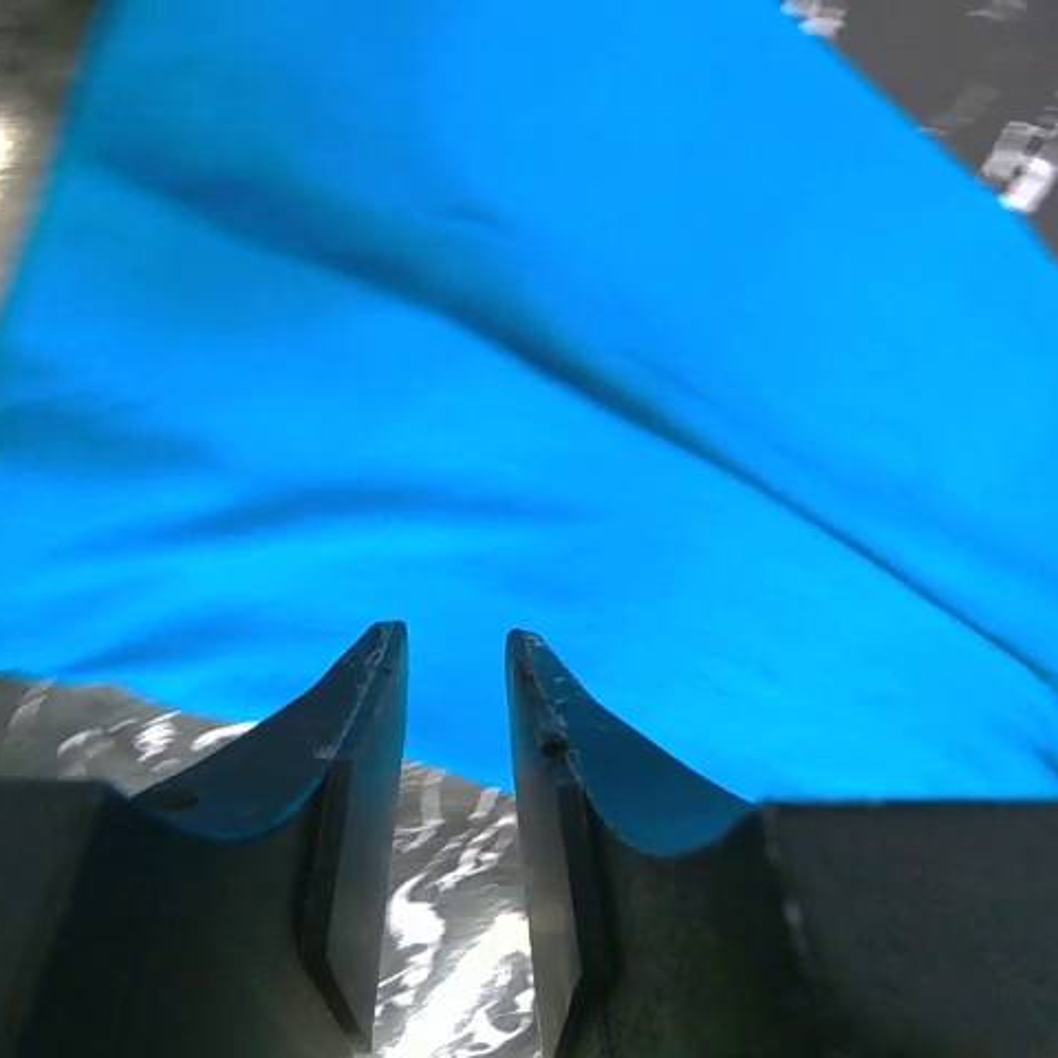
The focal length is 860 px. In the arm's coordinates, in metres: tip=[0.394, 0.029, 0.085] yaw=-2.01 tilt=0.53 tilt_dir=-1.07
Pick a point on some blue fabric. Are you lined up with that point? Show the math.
Blue fabric: pixel (578, 320)
Spot straight below the gripper: (366, 500)
Offset right in the picture ≈ 0.054 m
Offset up in the picture ≈ 0.041 m
Picture right, in the arm's axes = (cos(yaw), sin(yaw)) = (cos(-2.01), sin(-2.01)) = (-0.425, -0.905)
Picture up, in the arm's axes = (-sin(yaw), cos(yaw)) = (0.905, -0.425)
Move = offset right · picture right + offset up · picture up = 0.054 · (-0.425, -0.905) + 0.041 · (0.905, -0.425) = (0.014, -0.066) m
Goal = tip + move = (0.394, 0.029) + (0.014, -0.066) = (0.408, -0.037) m
Length of the move = √(0.014² + (-0.066)²) = 0.067 m
Lined up (within 0.02 m)? 0.067 ≥ 0.02, so no
